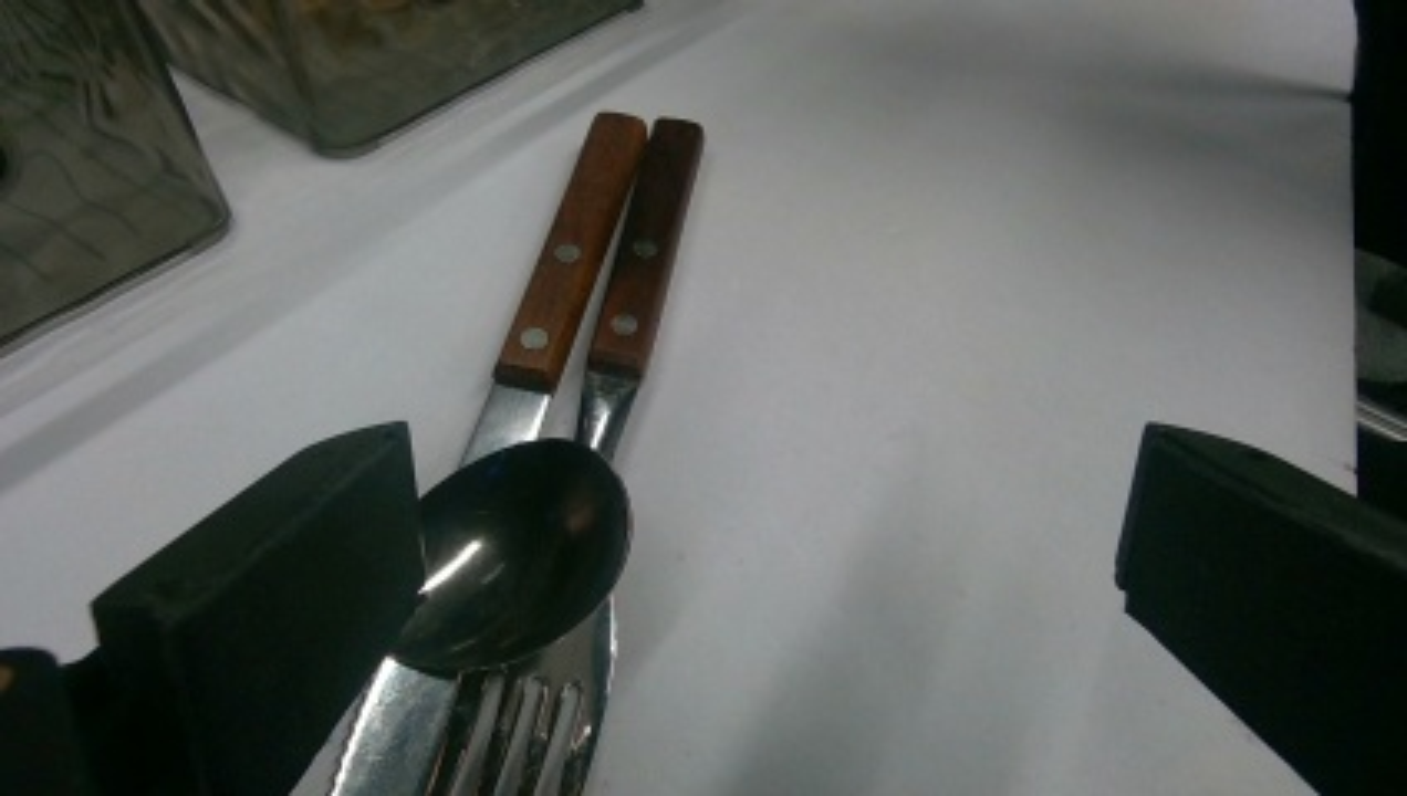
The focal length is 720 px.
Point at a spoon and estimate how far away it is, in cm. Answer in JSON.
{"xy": [525, 519], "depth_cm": 12.0}
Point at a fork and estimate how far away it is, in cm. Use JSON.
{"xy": [525, 731], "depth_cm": 11.2}
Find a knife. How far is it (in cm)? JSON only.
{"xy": [406, 701], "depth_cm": 11.3}
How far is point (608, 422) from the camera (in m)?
0.154
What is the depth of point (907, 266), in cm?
20.6
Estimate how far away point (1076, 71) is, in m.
0.301
